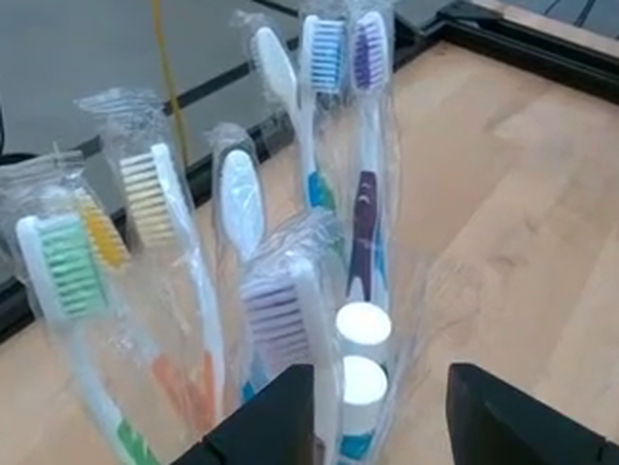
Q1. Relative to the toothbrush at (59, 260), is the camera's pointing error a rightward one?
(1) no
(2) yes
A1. (2)

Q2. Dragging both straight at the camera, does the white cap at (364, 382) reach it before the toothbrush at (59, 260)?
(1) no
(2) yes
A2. (1)

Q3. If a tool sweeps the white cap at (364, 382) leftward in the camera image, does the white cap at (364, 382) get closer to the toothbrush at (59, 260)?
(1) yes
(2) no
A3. (1)

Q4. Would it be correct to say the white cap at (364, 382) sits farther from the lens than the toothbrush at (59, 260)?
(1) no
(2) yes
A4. (2)

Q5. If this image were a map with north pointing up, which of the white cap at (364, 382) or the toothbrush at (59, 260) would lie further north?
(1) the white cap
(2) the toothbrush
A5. (2)

